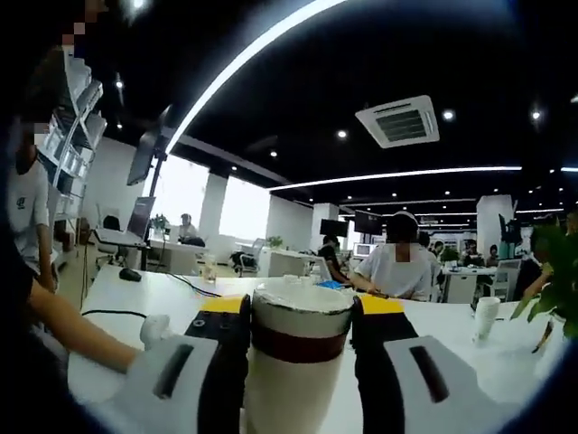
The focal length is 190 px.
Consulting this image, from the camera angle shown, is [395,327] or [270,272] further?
[270,272]

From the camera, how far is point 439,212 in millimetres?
4957

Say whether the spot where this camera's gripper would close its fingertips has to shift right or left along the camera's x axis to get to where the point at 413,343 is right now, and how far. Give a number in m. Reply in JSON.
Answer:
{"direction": "right", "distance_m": 0.033}

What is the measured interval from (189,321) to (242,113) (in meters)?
3.10

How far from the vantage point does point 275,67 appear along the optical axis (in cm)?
183.6

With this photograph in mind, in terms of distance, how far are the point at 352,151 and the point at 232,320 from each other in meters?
3.73

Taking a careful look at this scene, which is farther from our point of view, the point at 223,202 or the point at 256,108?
the point at 223,202

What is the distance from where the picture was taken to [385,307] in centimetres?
8.2

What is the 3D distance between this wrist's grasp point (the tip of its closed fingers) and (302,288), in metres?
0.02

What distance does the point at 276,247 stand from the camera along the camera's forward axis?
172.12 inches

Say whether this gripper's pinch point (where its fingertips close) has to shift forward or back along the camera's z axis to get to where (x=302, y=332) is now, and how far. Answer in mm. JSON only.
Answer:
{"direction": "back", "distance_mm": 49}

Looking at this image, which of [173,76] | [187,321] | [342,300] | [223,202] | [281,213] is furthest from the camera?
[281,213]

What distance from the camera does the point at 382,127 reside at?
7.212 feet

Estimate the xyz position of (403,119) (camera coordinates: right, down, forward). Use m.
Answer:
(1.332, -1.158, 1.954)

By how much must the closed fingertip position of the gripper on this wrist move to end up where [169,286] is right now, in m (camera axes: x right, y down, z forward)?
(-0.515, 0.238, 0.448)

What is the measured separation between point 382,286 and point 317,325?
1138 mm

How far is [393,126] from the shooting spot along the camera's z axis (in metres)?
2.13

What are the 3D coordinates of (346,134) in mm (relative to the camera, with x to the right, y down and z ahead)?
(814, -1301, 2979)

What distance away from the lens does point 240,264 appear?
9.302ft

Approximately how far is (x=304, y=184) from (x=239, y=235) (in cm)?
217.4

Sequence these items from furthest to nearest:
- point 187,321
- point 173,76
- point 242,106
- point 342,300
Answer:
point 242,106
point 173,76
point 187,321
point 342,300

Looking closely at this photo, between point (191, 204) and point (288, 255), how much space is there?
258.1cm

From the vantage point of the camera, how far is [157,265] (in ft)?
7.47

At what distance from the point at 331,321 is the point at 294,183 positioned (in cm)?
514.7

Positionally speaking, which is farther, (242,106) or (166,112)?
(242,106)

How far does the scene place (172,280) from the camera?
0.65 m

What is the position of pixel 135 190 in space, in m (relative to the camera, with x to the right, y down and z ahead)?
(-3.491, -0.444, 2.967)
